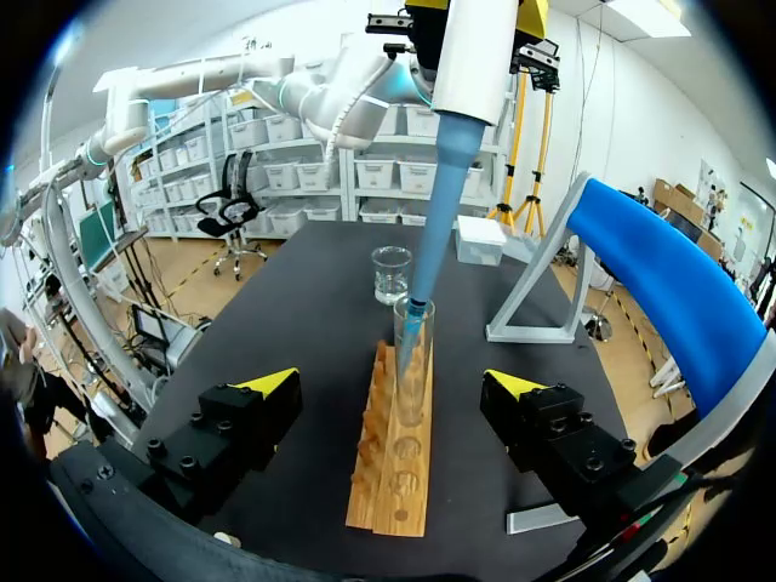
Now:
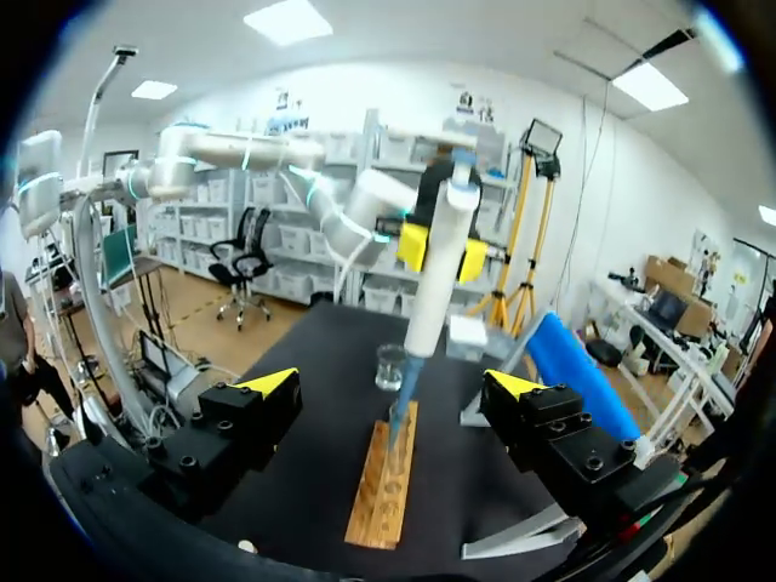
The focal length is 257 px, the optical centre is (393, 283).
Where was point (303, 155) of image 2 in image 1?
[268, 64]
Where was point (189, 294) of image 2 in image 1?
[185, 258]
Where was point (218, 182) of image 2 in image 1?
[195, 140]
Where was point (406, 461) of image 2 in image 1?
[425, 400]
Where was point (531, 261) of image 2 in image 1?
[536, 173]
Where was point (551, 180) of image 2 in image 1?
[549, 92]
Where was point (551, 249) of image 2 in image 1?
[554, 163]
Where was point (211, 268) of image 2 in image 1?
[200, 224]
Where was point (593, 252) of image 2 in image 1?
[599, 171]
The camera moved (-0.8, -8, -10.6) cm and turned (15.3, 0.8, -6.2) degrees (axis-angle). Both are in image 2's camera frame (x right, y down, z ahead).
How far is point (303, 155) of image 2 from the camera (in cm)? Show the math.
Same point in image 1: (268, 64)
Lens distortion: too large to triangulate
Estimated depth ≈ 61.8 cm
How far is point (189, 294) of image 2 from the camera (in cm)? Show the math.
Same point in image 1: (185, 258)
Lens distortion: too large to triangulate
Estimated depth ≈ 218.1 cm
